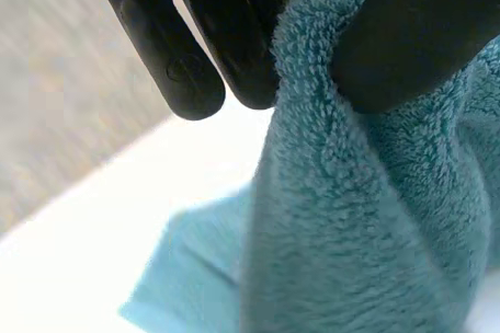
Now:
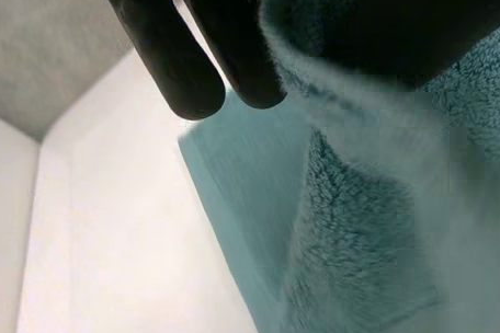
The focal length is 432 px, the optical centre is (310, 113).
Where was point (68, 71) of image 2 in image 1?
[16, 196]
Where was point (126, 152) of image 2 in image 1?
[37, 311]
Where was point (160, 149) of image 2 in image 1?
[69, 317]
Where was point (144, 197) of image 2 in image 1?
out of view
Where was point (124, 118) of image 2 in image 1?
[51, 264]
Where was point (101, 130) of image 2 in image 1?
[25, 273]
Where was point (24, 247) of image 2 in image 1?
out of view
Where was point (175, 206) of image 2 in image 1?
out of view
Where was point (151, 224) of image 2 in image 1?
out of view
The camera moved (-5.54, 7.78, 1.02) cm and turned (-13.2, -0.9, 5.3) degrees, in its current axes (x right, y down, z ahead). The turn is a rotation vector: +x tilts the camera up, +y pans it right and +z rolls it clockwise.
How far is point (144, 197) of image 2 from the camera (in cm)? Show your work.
Same point in image 1: out of view, so can't triangulate
Estimated depth: about 38.2 cm
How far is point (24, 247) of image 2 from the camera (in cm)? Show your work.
Same point in image 1: out of view, so can't triangulate
Estimated depth: about 44.8 cm
